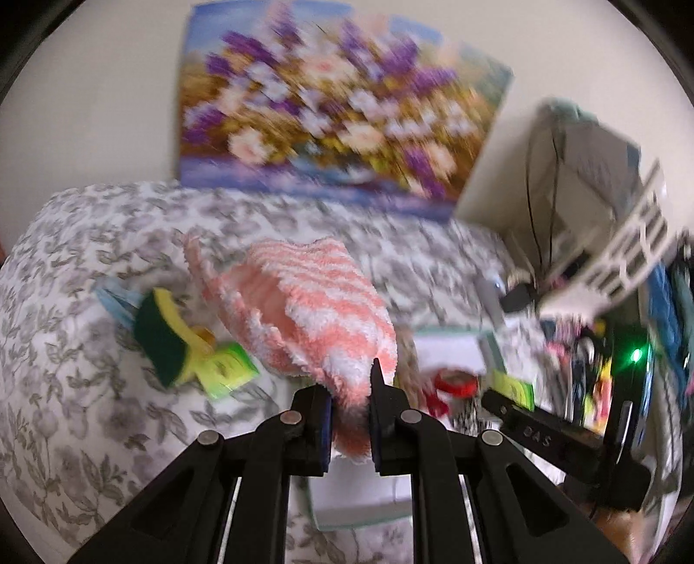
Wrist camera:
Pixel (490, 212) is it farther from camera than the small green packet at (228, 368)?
yes
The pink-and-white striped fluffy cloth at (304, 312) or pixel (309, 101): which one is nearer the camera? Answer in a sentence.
The pink-and-white striped fluffy cloth at (304, 312) is nearer the lens.
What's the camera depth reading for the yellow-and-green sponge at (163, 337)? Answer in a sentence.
It's 0.227 metres away.
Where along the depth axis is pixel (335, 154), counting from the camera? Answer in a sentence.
I'd estimate 0.438 metres.
